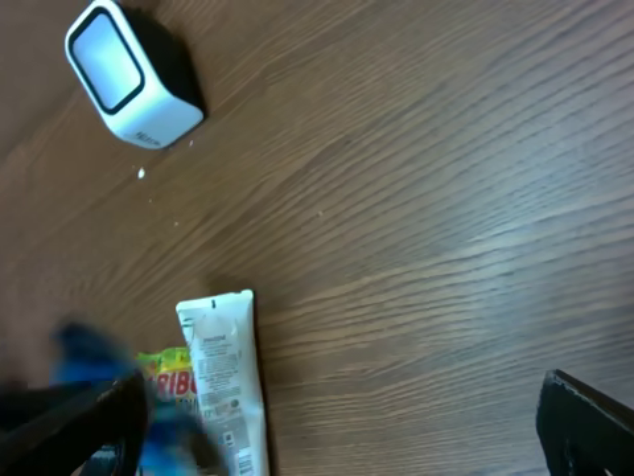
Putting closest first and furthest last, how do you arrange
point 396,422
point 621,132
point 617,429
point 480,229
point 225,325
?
1. point 617,429
2. point 621,132
3. point 480,229
4. point 396,422
5. point 225,325

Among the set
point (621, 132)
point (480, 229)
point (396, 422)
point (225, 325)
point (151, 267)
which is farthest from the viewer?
point (151, 267)

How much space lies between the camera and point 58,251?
24.80 inches

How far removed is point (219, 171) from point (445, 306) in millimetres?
266

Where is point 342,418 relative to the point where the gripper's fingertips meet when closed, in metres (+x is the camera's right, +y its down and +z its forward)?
(0.018, 0.125, 0.283)

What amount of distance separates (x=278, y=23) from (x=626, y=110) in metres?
0.303

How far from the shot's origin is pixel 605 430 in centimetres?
6.9

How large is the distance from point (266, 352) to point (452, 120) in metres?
0.273

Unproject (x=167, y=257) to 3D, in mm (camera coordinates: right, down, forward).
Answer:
(-171, 22, 501)

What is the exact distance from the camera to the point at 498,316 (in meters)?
0.304

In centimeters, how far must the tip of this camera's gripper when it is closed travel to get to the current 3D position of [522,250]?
24.5

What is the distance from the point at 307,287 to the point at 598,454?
1.078 feet

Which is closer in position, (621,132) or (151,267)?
(621,132)

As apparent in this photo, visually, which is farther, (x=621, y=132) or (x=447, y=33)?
(x=447, y=33)

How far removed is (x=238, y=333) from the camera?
0.412 meters

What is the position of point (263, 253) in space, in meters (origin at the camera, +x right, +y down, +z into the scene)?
(-0.051, 0.015, 0.423)

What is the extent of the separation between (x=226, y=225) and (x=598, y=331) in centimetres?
33.9

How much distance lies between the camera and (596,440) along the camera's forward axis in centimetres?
7.2

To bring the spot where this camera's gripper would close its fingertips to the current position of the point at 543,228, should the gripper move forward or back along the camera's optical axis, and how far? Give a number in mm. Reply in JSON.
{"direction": "forward", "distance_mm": 192}

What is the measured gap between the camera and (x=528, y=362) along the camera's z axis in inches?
11.53

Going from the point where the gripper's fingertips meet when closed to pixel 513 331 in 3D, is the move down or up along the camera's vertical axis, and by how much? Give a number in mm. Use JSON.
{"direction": "down", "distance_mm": 32}

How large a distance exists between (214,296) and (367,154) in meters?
0.225

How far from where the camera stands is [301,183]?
396 millimetres

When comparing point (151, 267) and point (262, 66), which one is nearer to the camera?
point (262, 66)

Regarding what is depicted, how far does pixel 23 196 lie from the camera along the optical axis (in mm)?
685

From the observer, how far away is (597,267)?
269 millimetres

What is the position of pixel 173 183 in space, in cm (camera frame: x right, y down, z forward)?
(-16.1, -6.2, 49.3)
